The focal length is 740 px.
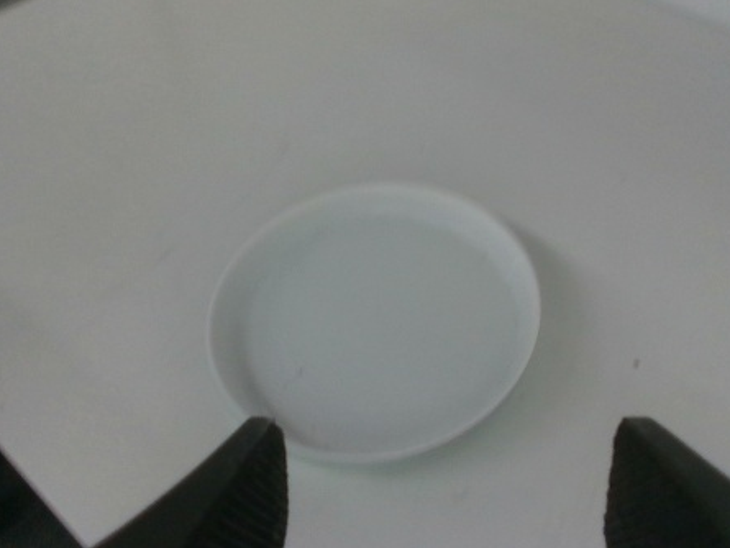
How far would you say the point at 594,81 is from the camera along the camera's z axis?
56.6cm

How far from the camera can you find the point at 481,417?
1.239 ft

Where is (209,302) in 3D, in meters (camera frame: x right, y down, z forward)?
(-0.095, 0.018, 0.463)

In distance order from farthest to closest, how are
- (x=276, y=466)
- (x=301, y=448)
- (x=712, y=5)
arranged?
(x=712, y=5) → (x=301, y=448) → (x=276, y=466)

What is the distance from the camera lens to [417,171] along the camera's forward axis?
51.5cm

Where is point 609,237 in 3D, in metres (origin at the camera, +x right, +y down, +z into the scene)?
(0.157, -0.024, 0.470)

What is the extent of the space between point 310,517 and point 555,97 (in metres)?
0.358

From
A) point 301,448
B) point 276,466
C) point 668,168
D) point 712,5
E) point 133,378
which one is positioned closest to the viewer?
point 276,466

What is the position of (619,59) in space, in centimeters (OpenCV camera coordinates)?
(20.2, -17.0, 57.9)

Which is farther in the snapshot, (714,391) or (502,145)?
(502,145)

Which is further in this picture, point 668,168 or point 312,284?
point 668,168

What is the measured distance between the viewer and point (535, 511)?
1.186 feet

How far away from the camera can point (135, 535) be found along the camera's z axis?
82 mm

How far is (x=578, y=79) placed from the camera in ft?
1.862

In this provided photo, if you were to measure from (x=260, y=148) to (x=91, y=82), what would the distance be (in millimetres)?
173

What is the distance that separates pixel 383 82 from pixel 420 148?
0.079m

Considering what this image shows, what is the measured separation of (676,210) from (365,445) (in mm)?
261

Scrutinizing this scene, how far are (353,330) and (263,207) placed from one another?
4.92 inches

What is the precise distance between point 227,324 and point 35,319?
12.8 cm

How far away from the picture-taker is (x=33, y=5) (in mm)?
699

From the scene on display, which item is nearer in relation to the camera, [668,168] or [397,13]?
[668,168]

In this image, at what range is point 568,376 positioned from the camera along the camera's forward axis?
1.338ft

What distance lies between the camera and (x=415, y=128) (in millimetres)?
541
